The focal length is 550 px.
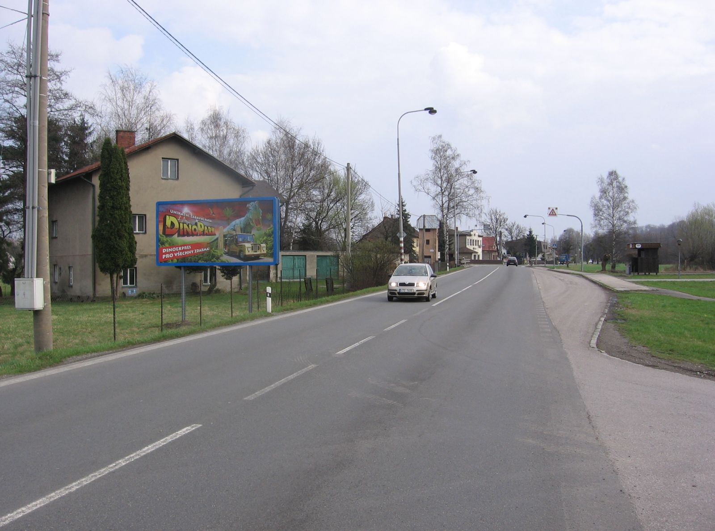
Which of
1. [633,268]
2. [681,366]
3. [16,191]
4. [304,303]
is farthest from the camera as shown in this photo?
[633,268]

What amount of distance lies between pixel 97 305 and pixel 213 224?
1498cm

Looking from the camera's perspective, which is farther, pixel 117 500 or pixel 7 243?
pixel 7 243

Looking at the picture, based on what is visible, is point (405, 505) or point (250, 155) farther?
point (250, 155)

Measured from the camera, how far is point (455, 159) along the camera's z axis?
60406 mm

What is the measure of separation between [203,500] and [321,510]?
0.86 meters

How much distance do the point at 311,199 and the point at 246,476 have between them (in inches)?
1922

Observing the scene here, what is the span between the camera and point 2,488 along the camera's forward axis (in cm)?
421

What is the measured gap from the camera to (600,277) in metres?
43.2

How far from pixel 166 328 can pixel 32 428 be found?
11.3 meters

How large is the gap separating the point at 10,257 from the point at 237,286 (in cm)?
1952

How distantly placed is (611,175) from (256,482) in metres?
74.0

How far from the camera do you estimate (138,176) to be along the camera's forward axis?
3312 cm

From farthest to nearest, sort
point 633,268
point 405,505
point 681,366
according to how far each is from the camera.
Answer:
point 633,268, point 681,366, point 405,505

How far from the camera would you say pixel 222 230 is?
17797mm

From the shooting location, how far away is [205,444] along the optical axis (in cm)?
519

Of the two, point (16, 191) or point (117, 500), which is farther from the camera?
point (16, 191)

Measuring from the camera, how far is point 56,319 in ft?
70.3

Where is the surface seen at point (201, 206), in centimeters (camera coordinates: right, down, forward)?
(-500, -190, 1781)

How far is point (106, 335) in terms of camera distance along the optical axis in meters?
16.1

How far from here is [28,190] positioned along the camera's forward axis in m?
10.1

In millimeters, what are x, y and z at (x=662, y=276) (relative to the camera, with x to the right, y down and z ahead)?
(24967, 934, 45469)

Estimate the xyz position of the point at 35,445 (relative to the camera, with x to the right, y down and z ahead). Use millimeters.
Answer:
(-3025, 1692, 5219)
